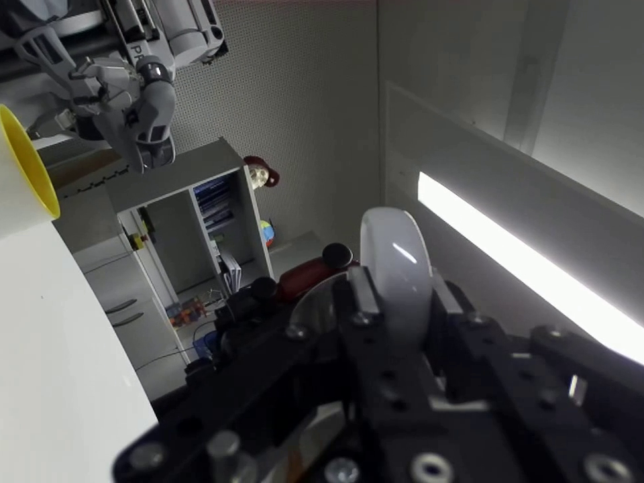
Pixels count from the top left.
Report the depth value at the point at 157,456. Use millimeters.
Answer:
79
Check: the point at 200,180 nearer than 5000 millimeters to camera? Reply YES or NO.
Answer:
YES.
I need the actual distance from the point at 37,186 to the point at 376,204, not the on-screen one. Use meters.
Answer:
3.294
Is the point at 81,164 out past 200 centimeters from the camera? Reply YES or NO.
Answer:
YES.
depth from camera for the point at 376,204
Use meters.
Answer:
3.556
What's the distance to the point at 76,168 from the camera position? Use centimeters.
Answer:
247.1
